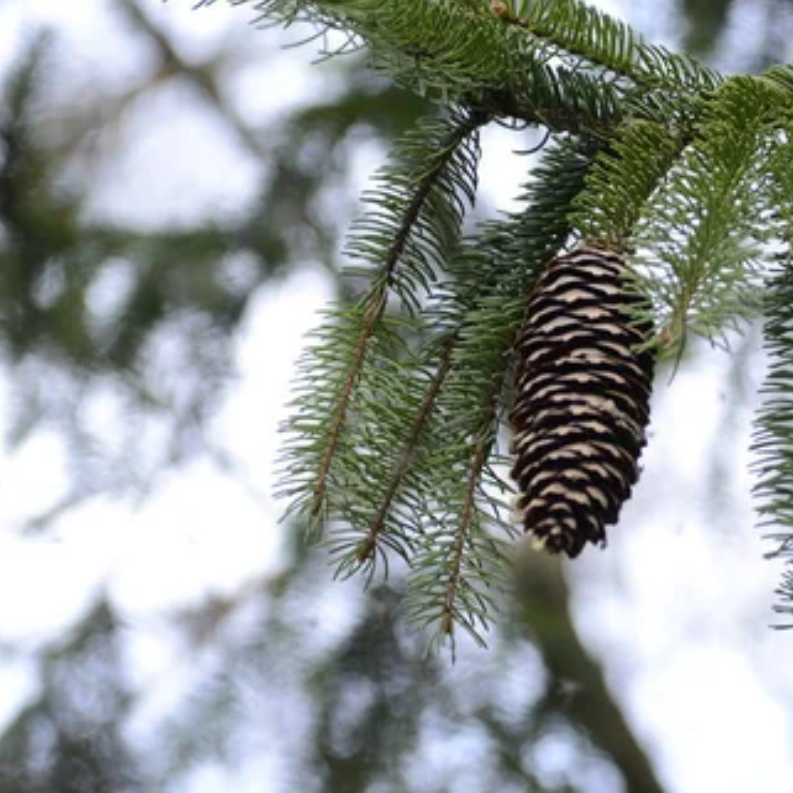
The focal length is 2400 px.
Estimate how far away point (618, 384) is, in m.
0.816
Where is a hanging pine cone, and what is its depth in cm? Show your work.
Location: (579, 398)
Endpoints: (566, 552), (594, 248)
Size in pixels = sqrt((594 - 566)**2 + (552 - 248)**2) = 305 px
Actual size ~ 10.3 cm
Depth = focal length * actual size / size in pixels = 2400 * 10.3 / 305 = 81.0 cm
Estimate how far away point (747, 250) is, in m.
0.759
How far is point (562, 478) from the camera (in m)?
0.806
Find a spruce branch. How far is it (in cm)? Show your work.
Location: (389, 277)
Endpoints: (295, 510), (458, 109)
Size in pixels = sqrt((458 - 295)**2 + (510 - 109)**2) = 433 px
Actual size ~ 16.2 cm
Depth = focal length * actual size / size in pixels = 2400 * 16.2 / 433 = 89.8 cm
